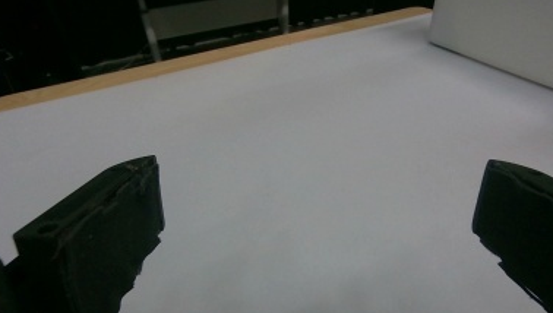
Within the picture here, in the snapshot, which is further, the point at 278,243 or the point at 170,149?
the point at 170,149

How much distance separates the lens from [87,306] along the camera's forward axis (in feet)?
0.206

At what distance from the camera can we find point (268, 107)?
0.339 m

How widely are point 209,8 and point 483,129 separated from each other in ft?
5.450

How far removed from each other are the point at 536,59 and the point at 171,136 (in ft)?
1.332

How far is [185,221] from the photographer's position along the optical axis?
0.223m

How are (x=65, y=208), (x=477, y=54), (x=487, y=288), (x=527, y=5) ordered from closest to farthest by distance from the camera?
(x=65, y=208) < (x=487, y=288) < (x=527, y=5) < (x=477, y=54)

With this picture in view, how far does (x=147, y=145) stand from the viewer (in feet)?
0.965

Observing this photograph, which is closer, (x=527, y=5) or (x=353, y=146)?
(x=353, y=146)

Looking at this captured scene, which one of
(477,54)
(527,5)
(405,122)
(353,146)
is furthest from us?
(477,54)

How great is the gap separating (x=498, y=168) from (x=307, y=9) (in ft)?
8.689

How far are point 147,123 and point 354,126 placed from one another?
0.207m

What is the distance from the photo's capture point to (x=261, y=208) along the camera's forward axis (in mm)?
230

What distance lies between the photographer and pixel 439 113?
31.8 cm

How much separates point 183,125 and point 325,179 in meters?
0.156

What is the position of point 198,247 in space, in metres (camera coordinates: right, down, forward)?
(-0.050, 0.059, 0.206)

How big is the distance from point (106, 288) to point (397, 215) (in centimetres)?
19.3

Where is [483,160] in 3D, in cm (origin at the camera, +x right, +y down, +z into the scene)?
(17.5, 0.3, 26.0)

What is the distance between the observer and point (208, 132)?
30.7 centimetres

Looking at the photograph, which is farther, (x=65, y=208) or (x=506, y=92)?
(x=506, y=92)

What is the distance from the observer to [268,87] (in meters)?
0.377

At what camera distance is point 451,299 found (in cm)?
17.1

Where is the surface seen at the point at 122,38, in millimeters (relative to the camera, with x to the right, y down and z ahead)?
(-940, -719, 1969)
